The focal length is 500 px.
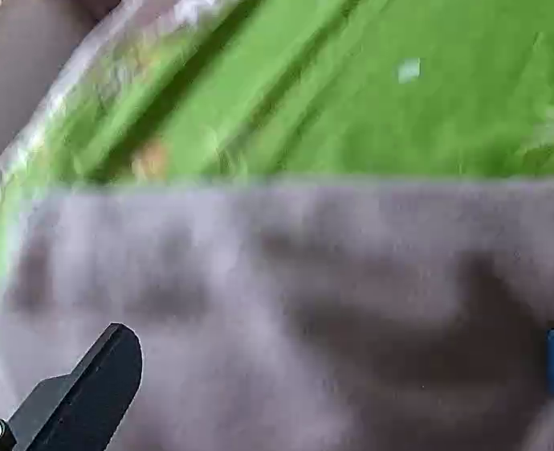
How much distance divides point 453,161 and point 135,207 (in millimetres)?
142

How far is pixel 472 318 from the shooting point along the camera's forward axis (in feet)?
0.381

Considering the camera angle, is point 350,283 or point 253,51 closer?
point 350,283

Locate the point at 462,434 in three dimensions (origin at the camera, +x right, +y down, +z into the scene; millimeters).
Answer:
(41, 49, 103)

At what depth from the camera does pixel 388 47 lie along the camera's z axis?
26.4 cm

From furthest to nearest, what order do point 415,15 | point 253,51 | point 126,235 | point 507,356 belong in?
point 253,51, point 415,15, point 126,235, point 507,356

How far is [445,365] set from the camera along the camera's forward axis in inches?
4.49

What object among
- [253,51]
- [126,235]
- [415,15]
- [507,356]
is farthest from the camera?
[253,51]

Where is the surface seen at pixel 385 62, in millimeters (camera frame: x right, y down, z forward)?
(58, -89, 257)

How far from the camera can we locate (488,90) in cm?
19.9

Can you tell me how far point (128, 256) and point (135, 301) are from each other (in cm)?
2.8

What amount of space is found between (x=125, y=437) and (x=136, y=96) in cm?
40.2

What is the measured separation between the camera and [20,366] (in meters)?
0.193

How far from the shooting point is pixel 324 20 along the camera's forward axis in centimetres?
33.0

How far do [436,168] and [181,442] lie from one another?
140mm

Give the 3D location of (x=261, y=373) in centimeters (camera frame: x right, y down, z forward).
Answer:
(-0.5, 4.1, 13.5)

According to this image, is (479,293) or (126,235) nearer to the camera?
(479,293)

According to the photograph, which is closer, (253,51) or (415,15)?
(415,15)

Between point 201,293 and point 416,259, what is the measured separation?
7.3cm

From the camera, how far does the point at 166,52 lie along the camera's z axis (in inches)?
20.04

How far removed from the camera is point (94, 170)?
1.332 ft

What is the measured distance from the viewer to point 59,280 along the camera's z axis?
0.720ft

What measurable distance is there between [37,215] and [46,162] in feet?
0.934
